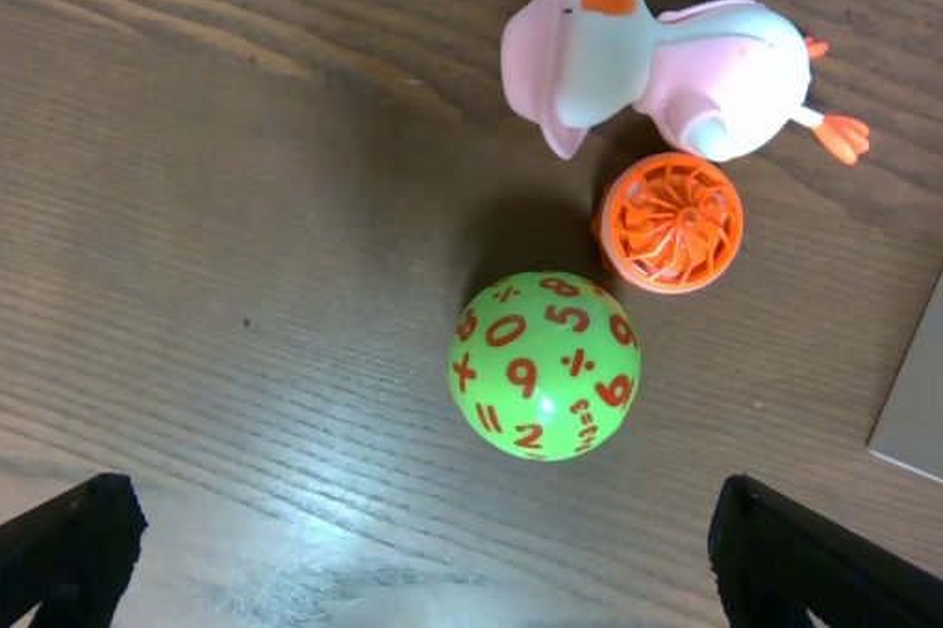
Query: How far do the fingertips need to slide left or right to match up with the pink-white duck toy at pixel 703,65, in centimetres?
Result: right 10
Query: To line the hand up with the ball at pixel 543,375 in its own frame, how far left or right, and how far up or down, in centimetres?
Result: right 4 / down 3
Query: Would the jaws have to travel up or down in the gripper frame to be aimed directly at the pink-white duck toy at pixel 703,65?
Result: up
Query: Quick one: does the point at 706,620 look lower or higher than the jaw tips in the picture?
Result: lower
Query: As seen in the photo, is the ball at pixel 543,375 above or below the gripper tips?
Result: above
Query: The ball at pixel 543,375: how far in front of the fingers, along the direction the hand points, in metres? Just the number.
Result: 0.08
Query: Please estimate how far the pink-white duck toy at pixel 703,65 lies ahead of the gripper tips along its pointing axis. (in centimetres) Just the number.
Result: 14
